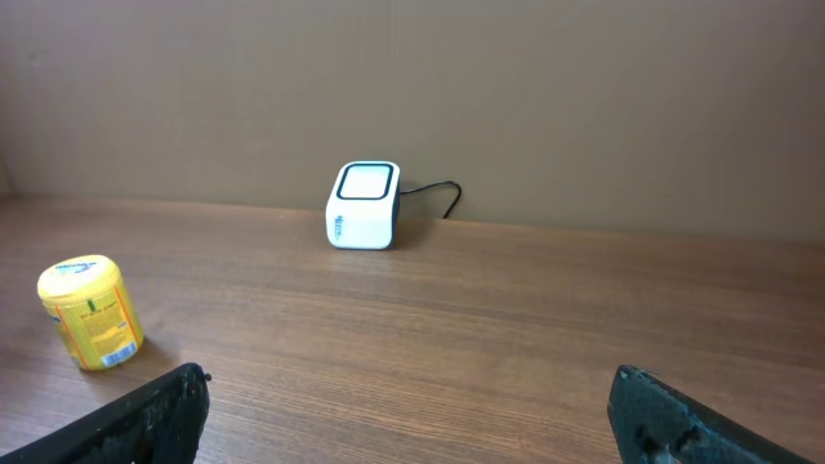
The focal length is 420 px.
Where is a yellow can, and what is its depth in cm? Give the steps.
Pixel: (81, 289)
Opposite edges: (68, 261), (119, 362)
Apparent size = sqrt((119 - 68)^2 + (362 - 261)^2) = 113 px
True size: about 9.8 cm
Distance from the camera = focal length * true size / apparent size = 420 * 9.8 / 113 = 36.4 cm
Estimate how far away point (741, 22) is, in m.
0.472
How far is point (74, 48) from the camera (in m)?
0.700
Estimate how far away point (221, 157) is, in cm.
72.1
